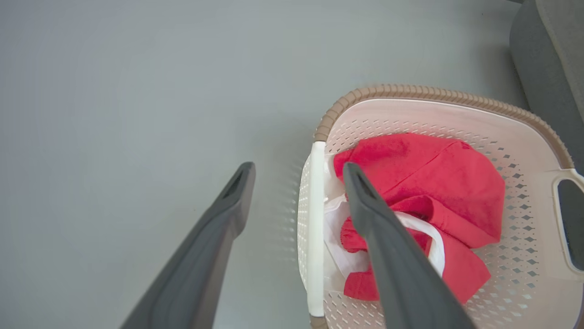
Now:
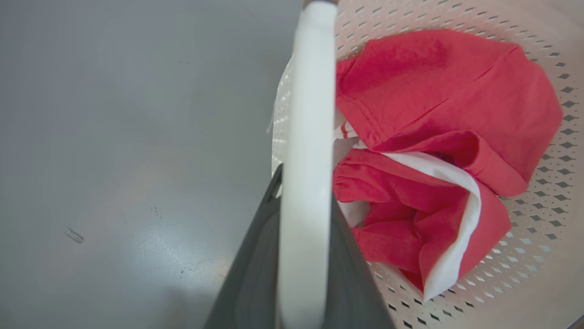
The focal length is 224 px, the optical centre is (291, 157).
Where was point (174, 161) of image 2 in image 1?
[244, 252]
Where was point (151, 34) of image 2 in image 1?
[234, 167]
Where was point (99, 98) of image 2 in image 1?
[200, 210]
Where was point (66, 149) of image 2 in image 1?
[175, 246]
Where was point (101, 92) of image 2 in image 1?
[202, 206]
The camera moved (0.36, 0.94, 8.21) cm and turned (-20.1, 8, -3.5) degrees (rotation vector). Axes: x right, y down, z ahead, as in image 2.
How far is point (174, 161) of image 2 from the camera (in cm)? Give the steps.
In image 1: (244, 252)
Lens distortion: small
Without the rotation = (244, 252) rotated by (20.1, -8, 3.5) degrees = (212, 166)
Shift in x = 212 - 174 = 38 px
Pixels from centre = 212 - 291 = -79 px
Depth = (focal length * move right - pixels from centre * move ahead) / shift = (224 * 0.36 - (-79) * 8.21) / 38 = (80.64 - (-648.59)) / 38 = 729.23 / 38 = 19.2 cm
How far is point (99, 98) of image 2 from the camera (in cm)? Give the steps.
In image 1: (200, 210)
Lens distortion: too large to triangulate
Estimated depth: about 16.7 cm
